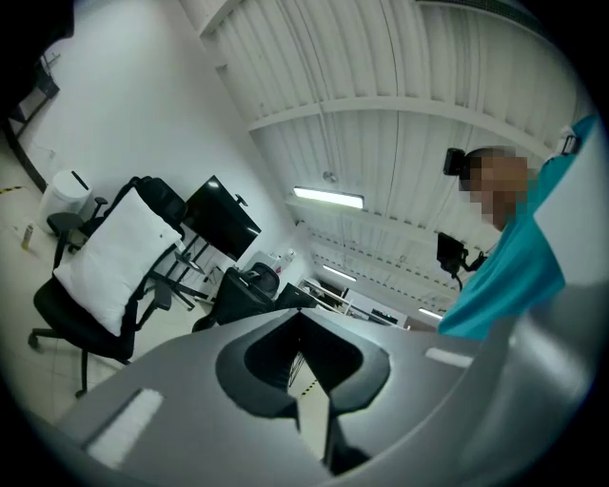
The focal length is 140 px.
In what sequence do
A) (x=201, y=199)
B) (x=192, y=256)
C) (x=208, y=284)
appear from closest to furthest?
(x=201, y=199) → (x=192, y=256) → (x=208, y=284)

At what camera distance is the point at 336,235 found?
11.472 ft

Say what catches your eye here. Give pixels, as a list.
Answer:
- cushion [115, 252]

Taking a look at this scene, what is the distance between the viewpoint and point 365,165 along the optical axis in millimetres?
1689

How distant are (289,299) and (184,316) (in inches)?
56.46

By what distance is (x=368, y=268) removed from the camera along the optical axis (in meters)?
3.929

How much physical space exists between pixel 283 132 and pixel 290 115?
0.488 meters

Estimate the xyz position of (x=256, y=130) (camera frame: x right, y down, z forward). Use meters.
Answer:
(-0.807, -1.931, 2.057)

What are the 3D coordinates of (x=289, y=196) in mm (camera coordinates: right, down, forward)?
(-303, -1035, 3154)

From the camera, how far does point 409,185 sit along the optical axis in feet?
4.988

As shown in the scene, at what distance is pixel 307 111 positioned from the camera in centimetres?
131.6

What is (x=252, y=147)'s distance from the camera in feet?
7.092

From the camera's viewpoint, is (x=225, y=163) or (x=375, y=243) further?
(x=375, y=243)

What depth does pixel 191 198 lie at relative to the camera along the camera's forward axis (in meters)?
1.413

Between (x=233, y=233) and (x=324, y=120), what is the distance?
1929 mm

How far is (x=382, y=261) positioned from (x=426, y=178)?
234.8cm

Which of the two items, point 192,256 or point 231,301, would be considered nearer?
point 231,301

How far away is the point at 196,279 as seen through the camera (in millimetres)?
2061
